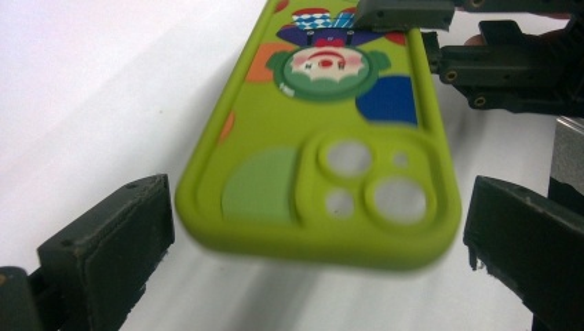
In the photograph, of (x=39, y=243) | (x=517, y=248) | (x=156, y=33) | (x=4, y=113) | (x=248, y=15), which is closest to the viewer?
(x=517, y=248)

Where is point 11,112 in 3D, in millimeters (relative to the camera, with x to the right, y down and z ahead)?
(-165, -31, 175)

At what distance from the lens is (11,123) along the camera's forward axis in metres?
0.172

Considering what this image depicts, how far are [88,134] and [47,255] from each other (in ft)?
0.500

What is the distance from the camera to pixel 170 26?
0.722 feet

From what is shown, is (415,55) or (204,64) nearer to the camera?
(415,55)

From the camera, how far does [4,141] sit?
168 millimetres

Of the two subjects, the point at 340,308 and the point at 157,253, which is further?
the point at 340,308

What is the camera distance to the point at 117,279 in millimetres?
63

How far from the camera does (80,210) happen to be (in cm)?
16.0

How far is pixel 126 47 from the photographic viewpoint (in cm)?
20.6

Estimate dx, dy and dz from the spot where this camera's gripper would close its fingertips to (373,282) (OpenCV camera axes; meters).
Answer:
(0.038, 0.060, 0.058)

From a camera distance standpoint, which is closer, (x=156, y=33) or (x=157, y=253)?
(x=157, y=253)

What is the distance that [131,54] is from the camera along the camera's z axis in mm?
205

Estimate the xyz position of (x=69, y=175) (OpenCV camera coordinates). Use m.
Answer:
(-0.125, 0.006, 0.166)

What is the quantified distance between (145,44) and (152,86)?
0.037m

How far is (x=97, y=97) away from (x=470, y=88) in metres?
0.222

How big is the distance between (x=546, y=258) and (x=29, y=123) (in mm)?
241

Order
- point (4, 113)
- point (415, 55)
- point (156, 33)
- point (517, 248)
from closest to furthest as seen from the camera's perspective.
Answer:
point (517, 248), point (415, 55), point (4, 113), point (156, 33)

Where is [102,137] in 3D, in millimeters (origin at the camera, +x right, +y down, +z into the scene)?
(-114, -17, 178)

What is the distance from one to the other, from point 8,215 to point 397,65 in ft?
0.679

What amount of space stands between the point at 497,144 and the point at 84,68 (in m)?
0.301

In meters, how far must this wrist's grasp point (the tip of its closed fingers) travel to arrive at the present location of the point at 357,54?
0.068

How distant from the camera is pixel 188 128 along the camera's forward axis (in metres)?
0.190

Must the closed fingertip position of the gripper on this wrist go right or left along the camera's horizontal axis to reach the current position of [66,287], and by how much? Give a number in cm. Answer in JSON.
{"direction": "left", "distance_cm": 5.0}

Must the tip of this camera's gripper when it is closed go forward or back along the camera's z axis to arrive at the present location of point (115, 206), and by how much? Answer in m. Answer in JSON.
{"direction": "back", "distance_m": 0.046}

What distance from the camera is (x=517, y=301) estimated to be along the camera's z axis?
0.183 meters
